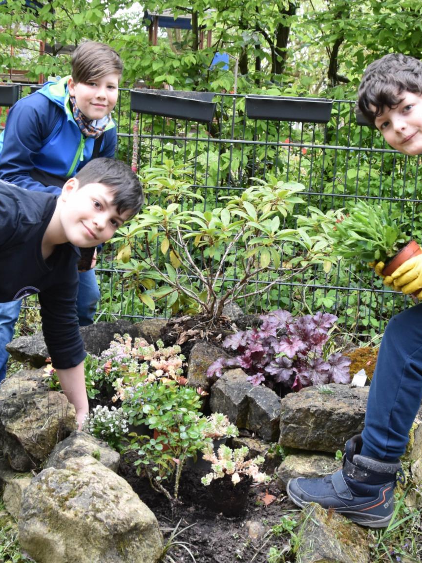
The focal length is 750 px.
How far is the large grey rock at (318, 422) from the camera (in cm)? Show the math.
Edges: (279, 417), (364, 417)
True size ≈ 32.0 cm
Apparent size = 364 − 279 = 85 px
Distance = focal length × true size ÷ apparent size = 750 × 32.0 ÷ 85 = 282.4 cm
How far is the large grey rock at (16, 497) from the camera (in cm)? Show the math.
Edges: (28, 476), (13, 517)
True size ≈ 15.4 cm
Apparent size = √((28 − 13)² + (517 − 476)²) = 44 px
Distance = focal length × true size ÷ apparent size = 750 × 15.4 ÷ 44 = 262.5 cm
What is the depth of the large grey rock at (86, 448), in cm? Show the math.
Edges: (49, 455), (120, 458)
True size ≈ 24.3 cm
Apparent size = √((120 − 49)² + (458 − 455)²) = 71 px
Distance = focal length × true size ÷ apparent size = 750 × 24.3 ÷ 71 = 256.7 cm
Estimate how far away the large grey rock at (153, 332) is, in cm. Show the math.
Edges: (135, 324), (166, 324)
True size ≈ 15.4 cm
Apparent size = 166 − 135 = 31 px
Distance = focal length × true size ÷ apparent size = 750 × 15.4 ÷ 31 = 372.6 cm
